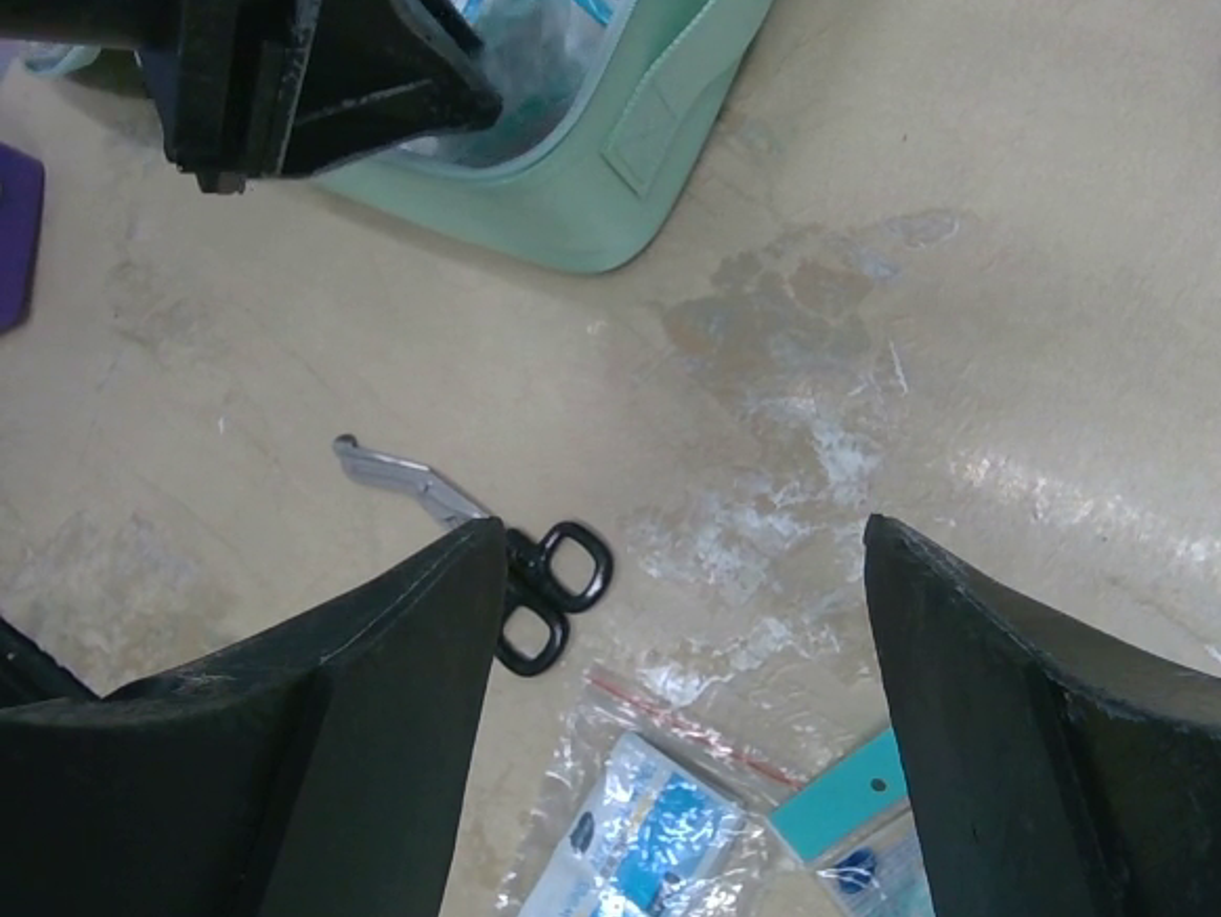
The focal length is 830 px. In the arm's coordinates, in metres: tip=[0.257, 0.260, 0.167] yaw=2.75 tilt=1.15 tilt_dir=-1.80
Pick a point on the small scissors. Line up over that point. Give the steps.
Small scissors: at (538, 592)
Going straight down, the gripper lands at: (834, 588)
Gap right in the picture ≈ -0.114 m
Gap up in the picture ≈ 0.002 m
Picture right, in the arm's axes = (cos(yaw), sin(yaw)) = (cos(2.75), sin(2.75)) = (-0.924, 0.382)
Picture up, in the arm's axes = (-sin(yaw), cos(yaw)) = (-0.382, -0.924)
Move = gap right × picture right + gap up × picture up = -0.114 × (-0.924, 0.382) + 0.002 × (-0.382, -0.924) = (0.105, -0.045) m
Target = tip + move = (0.257, 0.260) + (0.105, -0.045) = (0.362, 0.215) m
Distance to move = √(0.105² + (-0.045)²) = 0.114 m
Lined up before moving (within 0.02 m)? 0.114 ≥ 0.02, so no
